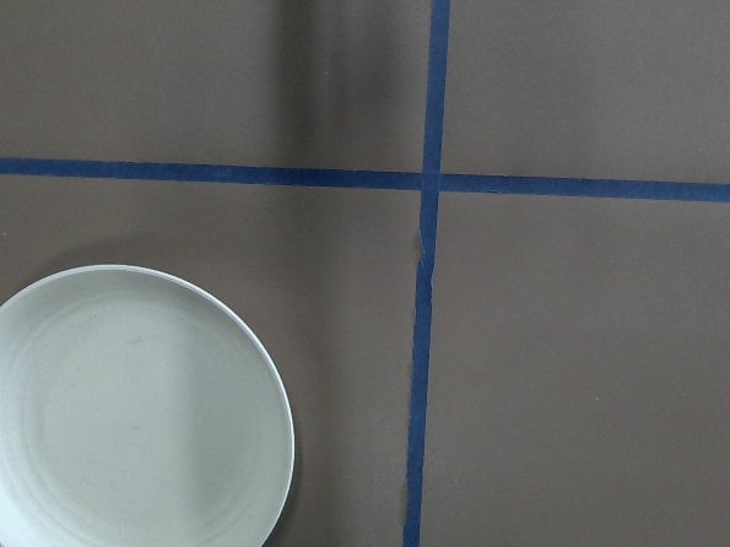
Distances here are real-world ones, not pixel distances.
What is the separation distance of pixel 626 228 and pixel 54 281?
12.71 inches

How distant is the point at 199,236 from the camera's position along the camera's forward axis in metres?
0.339

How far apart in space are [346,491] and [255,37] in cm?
27.4

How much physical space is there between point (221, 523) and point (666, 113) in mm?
351

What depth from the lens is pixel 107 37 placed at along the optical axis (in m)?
0.329

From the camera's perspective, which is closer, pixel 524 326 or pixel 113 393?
pixel 524 326

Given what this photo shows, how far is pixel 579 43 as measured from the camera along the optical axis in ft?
1.011

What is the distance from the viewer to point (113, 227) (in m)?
0.344

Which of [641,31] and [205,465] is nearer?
[641,31]

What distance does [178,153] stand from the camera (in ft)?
1.094

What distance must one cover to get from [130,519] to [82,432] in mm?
62

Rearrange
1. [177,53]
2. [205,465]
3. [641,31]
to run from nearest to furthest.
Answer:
1. [641,31]
2. [177,53]
3. [205,465]

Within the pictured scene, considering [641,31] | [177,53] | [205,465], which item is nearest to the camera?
[641,31]

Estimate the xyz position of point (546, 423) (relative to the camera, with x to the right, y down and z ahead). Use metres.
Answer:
(0.107, 0.088, 0.332)

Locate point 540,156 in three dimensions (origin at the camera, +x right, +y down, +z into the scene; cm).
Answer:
(9.8, -6.6, 31.6)

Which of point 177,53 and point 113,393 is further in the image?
point 113,393

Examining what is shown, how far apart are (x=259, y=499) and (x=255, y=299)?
0.119 meters

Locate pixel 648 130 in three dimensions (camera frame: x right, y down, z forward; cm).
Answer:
(15.7, -7.9, 31.0)

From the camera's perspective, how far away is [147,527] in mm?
355

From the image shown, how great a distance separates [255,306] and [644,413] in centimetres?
23.7

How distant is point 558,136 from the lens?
12.38 inches

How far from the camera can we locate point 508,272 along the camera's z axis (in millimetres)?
325

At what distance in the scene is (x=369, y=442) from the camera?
1.127 feet
